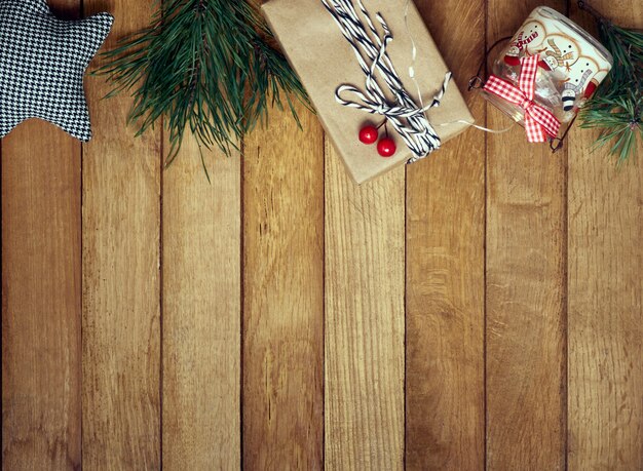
**Quick one: depth of the red and white gingham ribbon at (526, 102) (mm)? No need to be exact.**
About 778 mm

**Camera-to-glass jar at (555, 65) range (mm)? No need to be exact.**
About 768 mm

**distance camera point (139, 190)
Report lengths in mm. No need to be exact.**
About 851 mm

**Give me the range from the camera to point (394, 394). Report lengths in mm. No need to be exact.**
About 863 mm

**Compute the depth of point (596, 389) in camera coordinates. Report lengths in mm. No need to be exact.**
About 865 mm

**Let me know the depth of point (89, 99). Report lengths in mm. No need to be exact.**
About 844 mm

